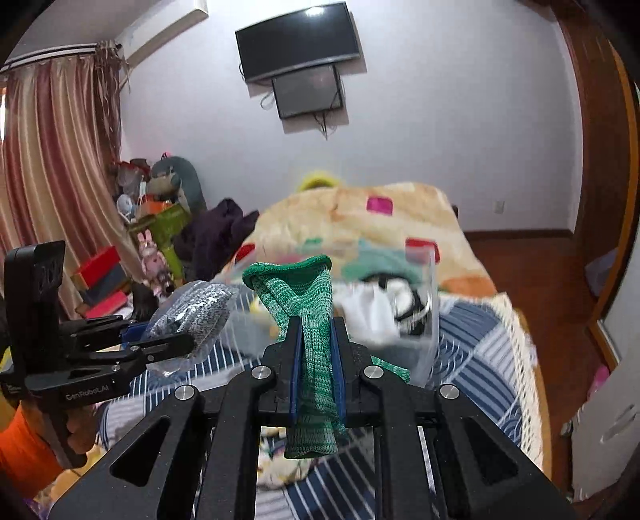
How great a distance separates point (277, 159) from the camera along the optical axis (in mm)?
1528

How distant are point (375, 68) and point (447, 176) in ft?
2.709

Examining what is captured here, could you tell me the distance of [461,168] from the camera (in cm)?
130.3

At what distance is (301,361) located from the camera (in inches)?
3.82

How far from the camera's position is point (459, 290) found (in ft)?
1.390

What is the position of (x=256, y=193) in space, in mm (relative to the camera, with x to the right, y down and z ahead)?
(-402, -511, 1683)

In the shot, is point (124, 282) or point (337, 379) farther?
point (124, 282)

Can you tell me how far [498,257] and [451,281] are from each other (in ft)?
4.202

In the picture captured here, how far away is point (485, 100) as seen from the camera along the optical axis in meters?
1.004

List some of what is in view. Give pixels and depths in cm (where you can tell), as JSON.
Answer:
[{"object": "green knitted glove", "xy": [308, 312], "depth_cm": 12.9}, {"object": "clear plastic bin", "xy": [428, 304]}, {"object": "yellow floral scrunchie", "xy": [276, 460], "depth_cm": 16.3}]

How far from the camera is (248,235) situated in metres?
0.824

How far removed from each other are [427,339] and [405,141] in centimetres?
148.3

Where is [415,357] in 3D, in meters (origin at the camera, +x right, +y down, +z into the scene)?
(0.082, 0.074, 0.177)

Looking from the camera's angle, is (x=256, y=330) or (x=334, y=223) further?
(x=334, y=223)

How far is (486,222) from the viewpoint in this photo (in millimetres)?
1445

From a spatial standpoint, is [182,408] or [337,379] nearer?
[182,408]

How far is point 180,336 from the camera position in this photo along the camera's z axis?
16.9 centimetres

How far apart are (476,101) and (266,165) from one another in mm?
1479
